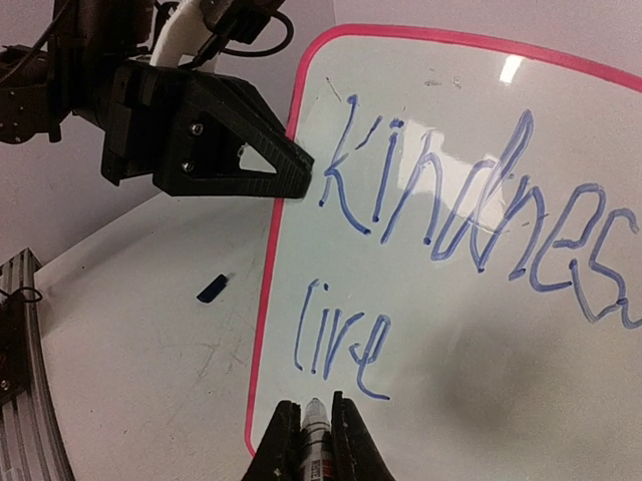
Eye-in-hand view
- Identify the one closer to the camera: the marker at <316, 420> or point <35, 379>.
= marker at <316, 420>
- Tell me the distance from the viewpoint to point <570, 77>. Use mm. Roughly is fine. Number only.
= 96
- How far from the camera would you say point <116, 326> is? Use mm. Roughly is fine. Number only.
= 382
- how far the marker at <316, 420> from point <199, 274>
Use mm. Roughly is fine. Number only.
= 384
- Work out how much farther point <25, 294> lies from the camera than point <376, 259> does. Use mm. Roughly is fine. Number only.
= 262
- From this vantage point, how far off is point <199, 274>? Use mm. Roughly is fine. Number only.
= 433
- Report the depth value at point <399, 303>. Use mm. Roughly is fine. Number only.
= 155
